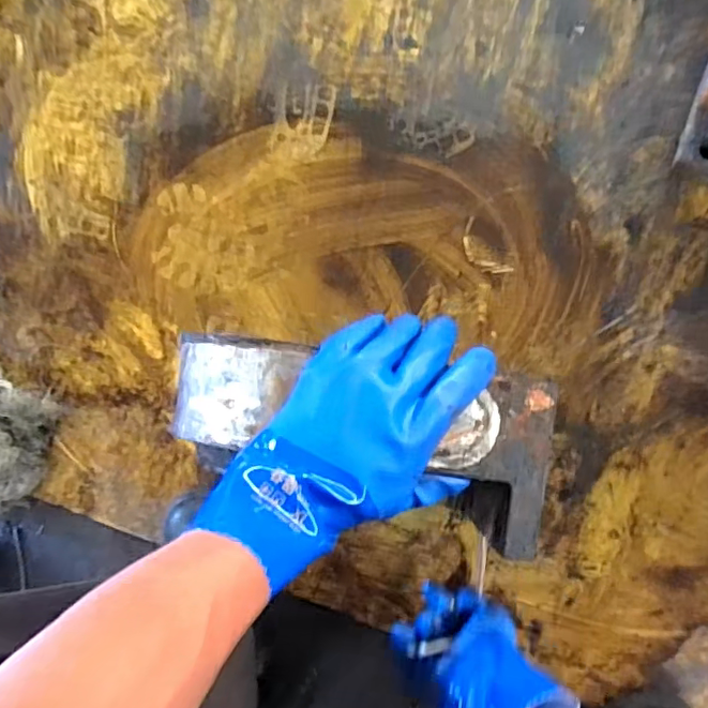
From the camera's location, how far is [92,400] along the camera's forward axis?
27.72 inches

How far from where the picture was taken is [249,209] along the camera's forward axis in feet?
2.313

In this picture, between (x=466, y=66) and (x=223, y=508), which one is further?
(x=466, y=66)

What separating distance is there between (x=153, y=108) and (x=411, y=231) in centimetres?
30.7

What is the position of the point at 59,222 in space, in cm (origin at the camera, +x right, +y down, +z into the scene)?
(-31.1, -13.1, 72.7)

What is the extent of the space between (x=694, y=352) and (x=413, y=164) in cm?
36.6

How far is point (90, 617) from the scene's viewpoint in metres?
0.256

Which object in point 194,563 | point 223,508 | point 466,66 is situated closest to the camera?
point 194,563

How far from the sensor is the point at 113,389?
702 mm

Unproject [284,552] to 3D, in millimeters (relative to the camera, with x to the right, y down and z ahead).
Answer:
(-41, 124, 364)

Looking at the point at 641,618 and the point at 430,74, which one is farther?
the point at 430,74

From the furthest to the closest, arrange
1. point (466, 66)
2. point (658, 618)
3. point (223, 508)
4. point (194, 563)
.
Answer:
point (466, 66) > point (658, 618) > point (223, 508) > point (194, 563)

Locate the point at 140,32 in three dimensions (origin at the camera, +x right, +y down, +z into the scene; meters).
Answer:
(-0.218, -0.330, 0.738)

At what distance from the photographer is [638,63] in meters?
0.667

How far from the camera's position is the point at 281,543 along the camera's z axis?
0.364 metres

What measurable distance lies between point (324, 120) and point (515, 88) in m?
0.208

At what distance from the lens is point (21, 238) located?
2.385ft

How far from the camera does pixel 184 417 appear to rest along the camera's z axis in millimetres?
485

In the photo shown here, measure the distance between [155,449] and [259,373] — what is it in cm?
29.7

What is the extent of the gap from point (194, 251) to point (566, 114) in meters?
0.426

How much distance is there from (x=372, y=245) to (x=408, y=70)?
7.46 inches

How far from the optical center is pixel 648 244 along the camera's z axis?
0.643m

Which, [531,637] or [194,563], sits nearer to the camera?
[194,563]
